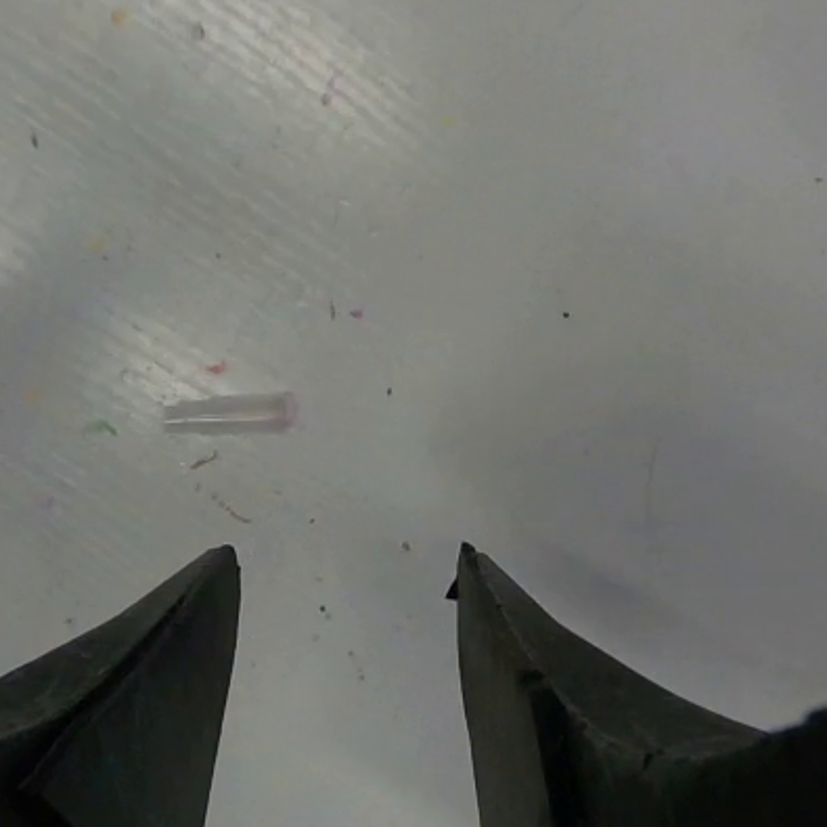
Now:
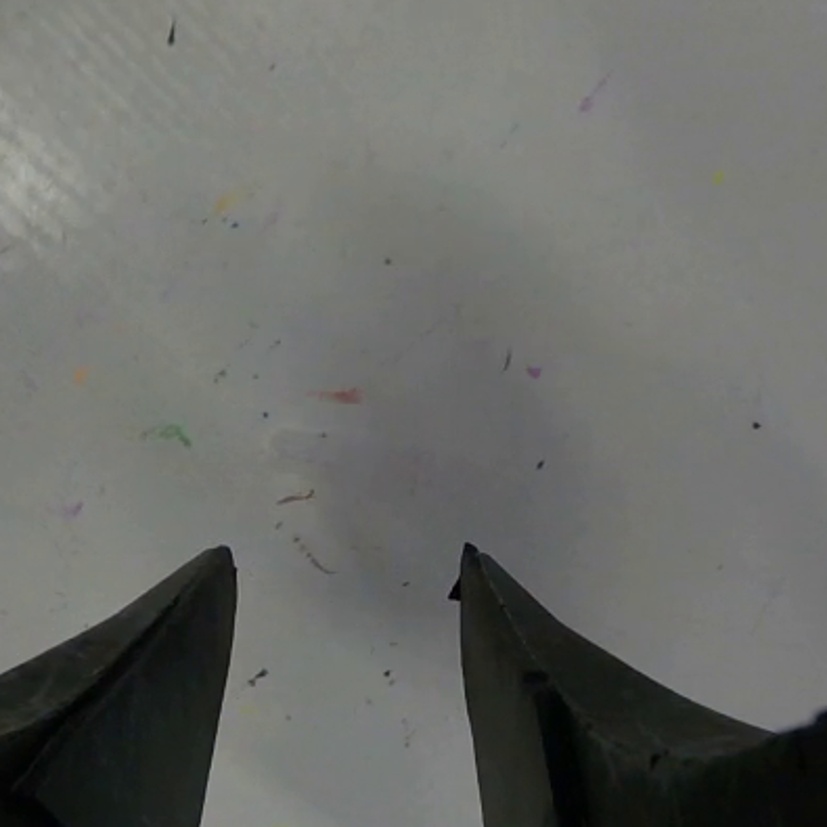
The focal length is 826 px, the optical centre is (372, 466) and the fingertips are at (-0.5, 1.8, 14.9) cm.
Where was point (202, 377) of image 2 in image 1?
[111, 378]
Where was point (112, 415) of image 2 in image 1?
[57, 422]
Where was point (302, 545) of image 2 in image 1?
[220, 501]
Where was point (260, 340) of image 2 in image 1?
[144, 339]
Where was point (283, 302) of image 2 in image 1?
[152, 306]
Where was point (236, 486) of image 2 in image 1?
[157, 460]
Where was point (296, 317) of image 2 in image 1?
[164, 315]
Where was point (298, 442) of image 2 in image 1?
[192, 414]
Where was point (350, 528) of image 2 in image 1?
[253, 479]
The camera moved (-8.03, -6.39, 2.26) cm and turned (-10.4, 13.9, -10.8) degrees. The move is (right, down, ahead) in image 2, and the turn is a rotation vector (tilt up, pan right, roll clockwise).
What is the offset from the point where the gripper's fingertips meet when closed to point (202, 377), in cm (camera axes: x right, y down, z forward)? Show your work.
Same point in image 1: (111, 378)
Lens distortion: small
Corrected for the turn = (111, 378) rotated by (10.4, -13.9, 10.8) degrees = (-109, 124)
Shift in x = -109 - 202 = -311 px
Pixels from centre = -109 - 372 = -481 px
Depth = (focal length · move right - pixels from centre · move ahead) / shift = (826 · (-8.03) - (-481) · 2.26) / (-311) = (-6632.78 - (-1087.06)) / (-311) = -5545.72 / (-311) = 17.8 cm
Right of the camera = (x - centre x) · depth / focal length = (202 - 372) · 17.8 / 826 = -3.7 cm
Down from the camera = (y - centre y) · depth / focal length = (377 - 466) · 17.8 / 826 = -1.9 cm
Offset = (right, down, depth) - fingertips = (-3.7, -1.9, 17.8) - (-0.5, 1.8, 14.9) = (-3.2, -3.7, 2.9) cm
Between the fingers? no
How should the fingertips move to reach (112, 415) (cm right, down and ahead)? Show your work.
Same point in image 1: (57, 422)
Lens distortion: small
Corrected for the turn = (57, 422) rotated by (10.4, -13.9, 10.8) degrees = (-185, 161)
Shift in x = -185 - 112 = -297 px
Pixels from centre = -185 - 372 = -557 px
Depth = (focal length · move right - pixels from centre · move ahead) / shift = (826 · (-8.03) - (-557) · 2.26) / (-297) = (-6632.78 - (-1258.82)) / (-297) = -5373.96 / (-297) = 18.1 cm
Right of the camera = (x - centre x) · depth / focal length = (112 - 372) · 18.1 / 826 = -5.7 cm
Down from the camera = (y - centre y) · depth / focal length = (415 - 466) · 18.1 / 826 = -1.1 cm
Offset = (right, down, depth) - fingertips = (-5.7, -1.1, 18.1) - (-0.5, 1.8, 14.9) = (-5.2, -2.9, 3.2) cm
Between the fingers? no
